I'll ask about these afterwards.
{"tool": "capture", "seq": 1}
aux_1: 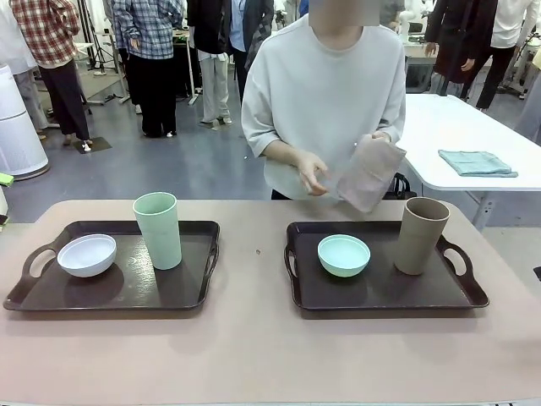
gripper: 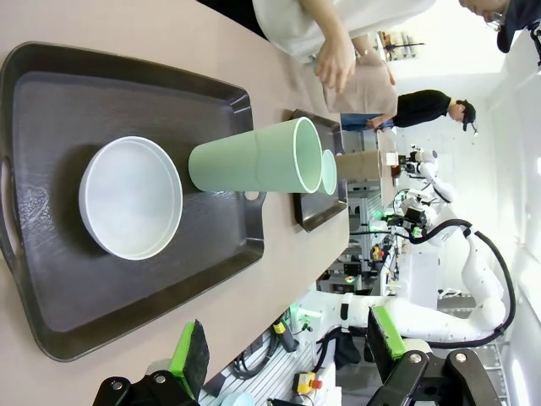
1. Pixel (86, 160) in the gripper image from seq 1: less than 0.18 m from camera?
no
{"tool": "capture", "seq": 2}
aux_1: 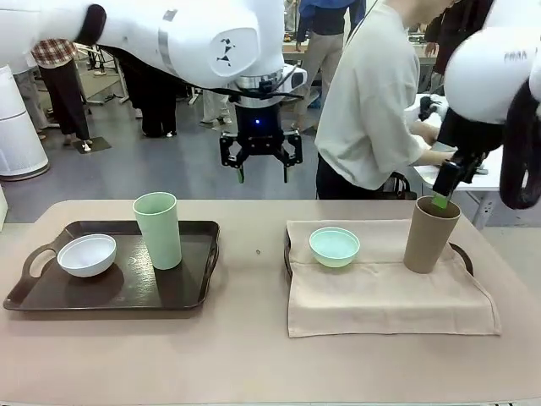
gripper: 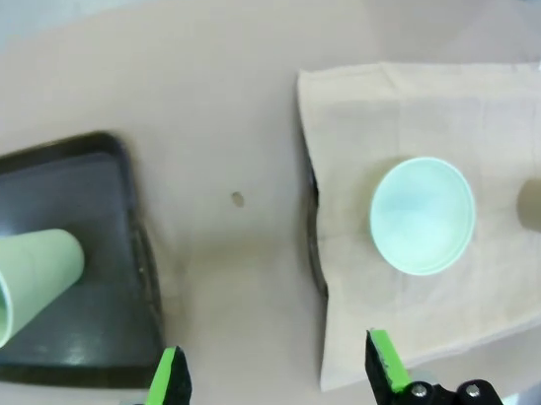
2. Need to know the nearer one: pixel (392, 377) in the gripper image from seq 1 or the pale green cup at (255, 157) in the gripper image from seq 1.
pixel (392, 377) in the gripper image from seq 1
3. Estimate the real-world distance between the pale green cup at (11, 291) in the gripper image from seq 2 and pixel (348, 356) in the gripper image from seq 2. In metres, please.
0.35 m
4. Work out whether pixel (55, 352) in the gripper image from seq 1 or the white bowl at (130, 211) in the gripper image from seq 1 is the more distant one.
the white bowl at (130, 211) in the gripper image from seq 1
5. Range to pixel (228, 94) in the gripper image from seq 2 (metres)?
0.35 m
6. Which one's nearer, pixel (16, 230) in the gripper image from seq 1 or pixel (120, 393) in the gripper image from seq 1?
pixel (120, 393) in the gripper image from seq 1
